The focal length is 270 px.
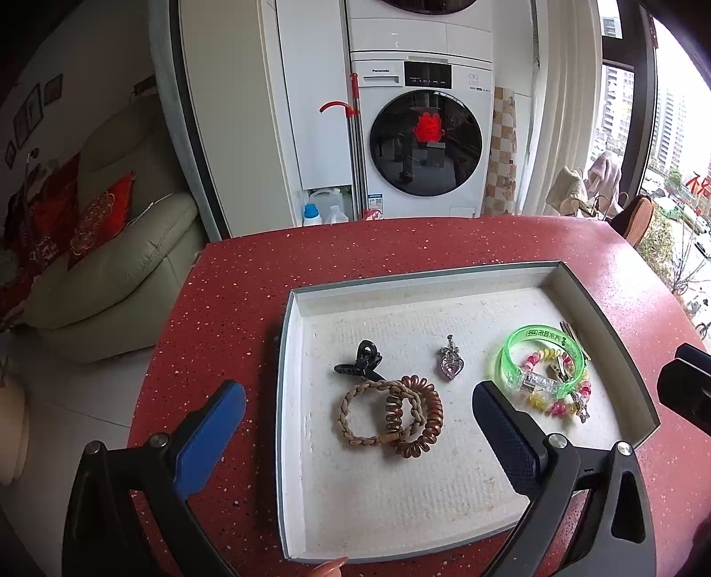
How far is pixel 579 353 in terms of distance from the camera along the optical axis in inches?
6.76

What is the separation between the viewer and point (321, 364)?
0.734 feet

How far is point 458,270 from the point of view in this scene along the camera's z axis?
0.243 m

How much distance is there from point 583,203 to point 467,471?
35.25 inches

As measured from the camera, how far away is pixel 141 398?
203 mm

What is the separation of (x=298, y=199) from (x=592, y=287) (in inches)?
41.55

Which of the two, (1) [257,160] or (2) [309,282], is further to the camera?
(1) [257,160]

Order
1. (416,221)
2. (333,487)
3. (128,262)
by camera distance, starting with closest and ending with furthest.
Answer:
(333,487) → (416,221) → (128,262)

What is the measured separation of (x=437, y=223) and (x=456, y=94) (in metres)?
0.914

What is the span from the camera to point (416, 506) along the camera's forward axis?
13.9 centimetres

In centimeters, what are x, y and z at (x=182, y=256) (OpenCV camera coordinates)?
(-58.9, -15.8, 77.4)

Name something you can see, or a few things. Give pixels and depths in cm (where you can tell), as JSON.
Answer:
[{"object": "red speckled table", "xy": [232, 310], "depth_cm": 28.3}, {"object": "braided hair tie", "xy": [356, 416]}]

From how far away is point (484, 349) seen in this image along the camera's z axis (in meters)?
0.218

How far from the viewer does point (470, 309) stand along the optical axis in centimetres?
25.2

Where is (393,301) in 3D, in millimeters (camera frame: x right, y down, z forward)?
(34, -2, 258)

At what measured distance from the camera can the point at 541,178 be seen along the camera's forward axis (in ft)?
3.092

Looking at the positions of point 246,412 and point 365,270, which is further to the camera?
point 365,270

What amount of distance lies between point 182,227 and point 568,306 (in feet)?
3.265
